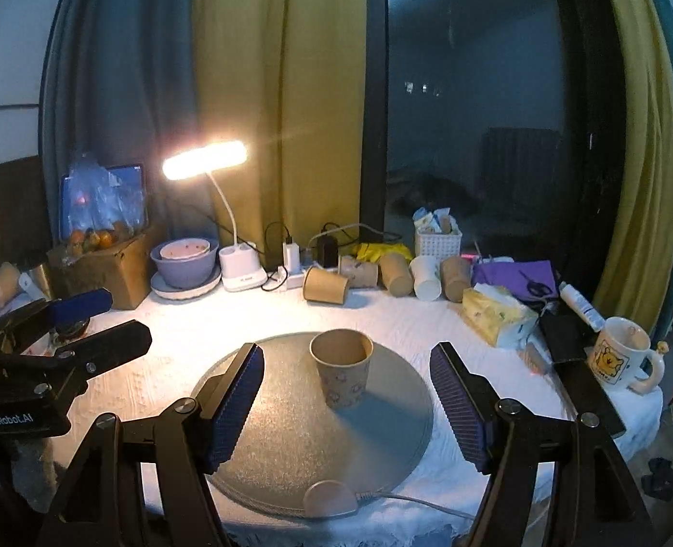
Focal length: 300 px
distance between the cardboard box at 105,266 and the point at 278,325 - 384 mm
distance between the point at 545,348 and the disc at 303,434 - 397 mm
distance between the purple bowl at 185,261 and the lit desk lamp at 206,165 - 206 mm
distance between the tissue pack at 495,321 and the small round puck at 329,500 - 358 mm
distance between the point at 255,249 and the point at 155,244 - 256 mm
